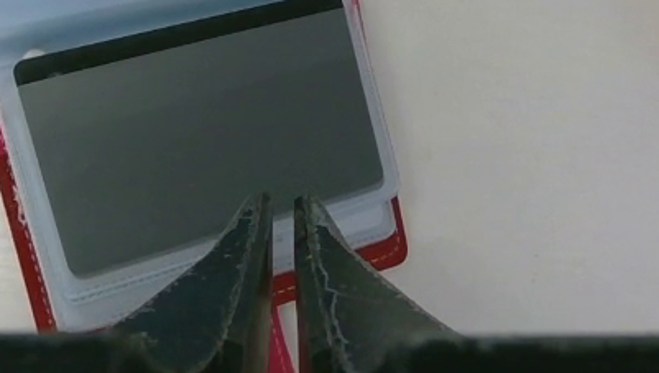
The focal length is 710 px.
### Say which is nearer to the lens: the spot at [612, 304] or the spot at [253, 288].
the spot at [253, 288]

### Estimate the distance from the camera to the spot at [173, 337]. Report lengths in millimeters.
77 mm

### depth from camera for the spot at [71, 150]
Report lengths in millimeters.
167 mm

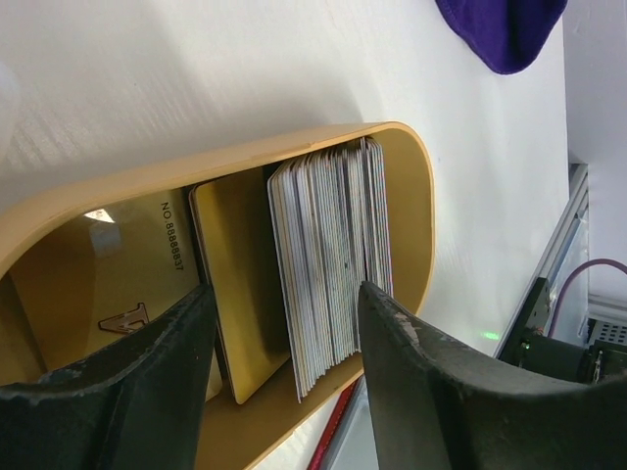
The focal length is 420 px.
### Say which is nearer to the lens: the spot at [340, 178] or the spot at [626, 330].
the spot at [340, 178]

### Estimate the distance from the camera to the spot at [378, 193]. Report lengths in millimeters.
164 mm

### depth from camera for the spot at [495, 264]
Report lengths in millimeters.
407 mm

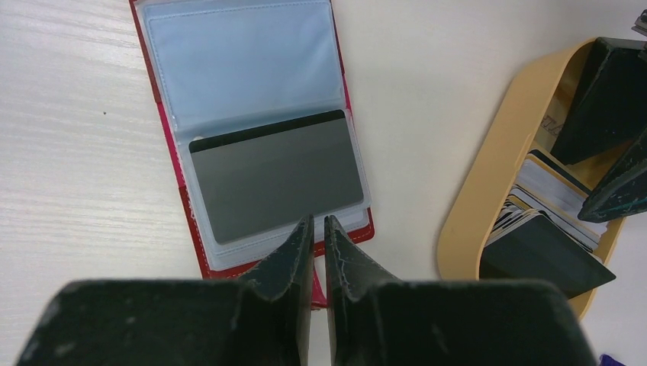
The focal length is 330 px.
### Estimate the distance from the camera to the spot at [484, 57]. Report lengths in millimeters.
227 mm

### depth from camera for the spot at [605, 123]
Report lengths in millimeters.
202 mm

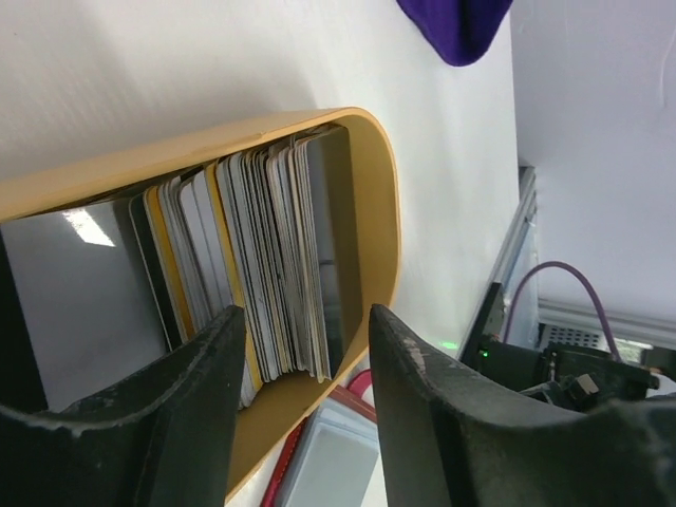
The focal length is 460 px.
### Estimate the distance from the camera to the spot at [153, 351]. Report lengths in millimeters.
134 mm

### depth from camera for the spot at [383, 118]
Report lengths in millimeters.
268 mm

